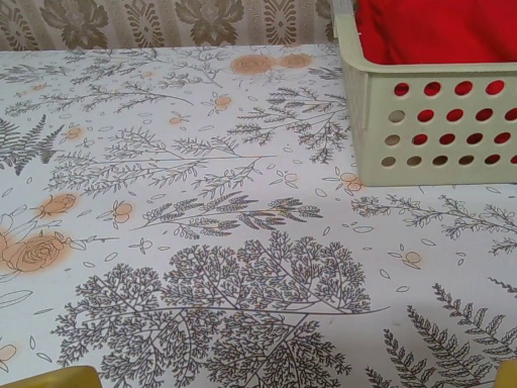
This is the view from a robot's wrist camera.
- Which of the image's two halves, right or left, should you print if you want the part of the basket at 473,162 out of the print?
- Left
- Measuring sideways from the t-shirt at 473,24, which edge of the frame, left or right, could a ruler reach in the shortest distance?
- Right
